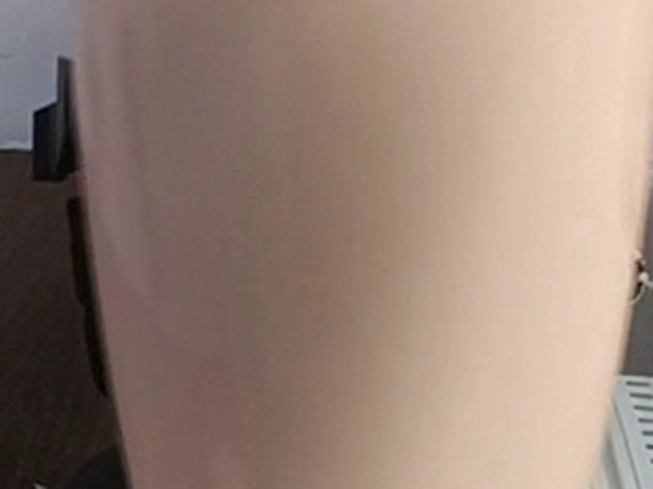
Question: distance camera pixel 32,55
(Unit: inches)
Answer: About 27.3 inches

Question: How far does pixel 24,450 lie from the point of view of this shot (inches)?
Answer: About 14.8 inches

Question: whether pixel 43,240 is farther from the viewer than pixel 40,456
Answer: Yes

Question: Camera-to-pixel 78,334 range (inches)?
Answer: About 18.1 inches

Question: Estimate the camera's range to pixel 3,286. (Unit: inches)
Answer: About 19.6 inches

